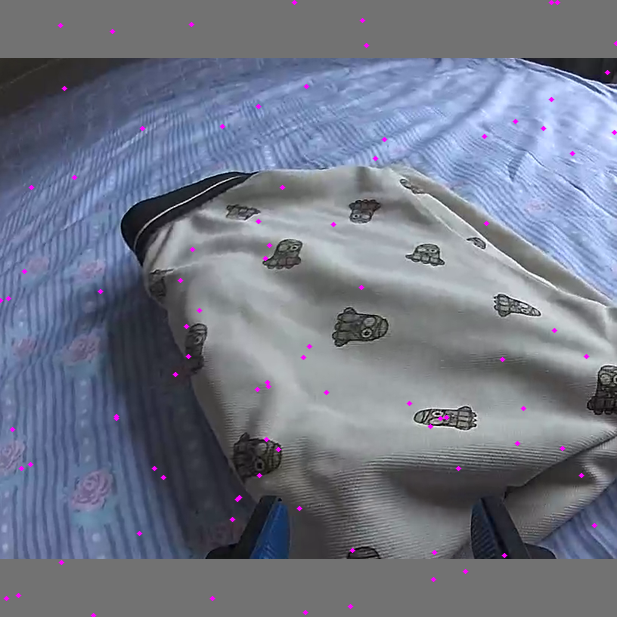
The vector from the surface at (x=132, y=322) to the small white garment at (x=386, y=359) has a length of 6 inches.
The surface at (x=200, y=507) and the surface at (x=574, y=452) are 5 inches apart.
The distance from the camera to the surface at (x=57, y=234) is 15 inches.
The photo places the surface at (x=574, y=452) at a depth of 5 inches.
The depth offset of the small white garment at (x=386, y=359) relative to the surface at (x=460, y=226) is -3 inches.
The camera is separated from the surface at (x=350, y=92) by 25 inches.
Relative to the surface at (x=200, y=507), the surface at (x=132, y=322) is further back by 3 inches.
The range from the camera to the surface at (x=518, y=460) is 5 inches.
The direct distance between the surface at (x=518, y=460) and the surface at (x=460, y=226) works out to 6 inches.
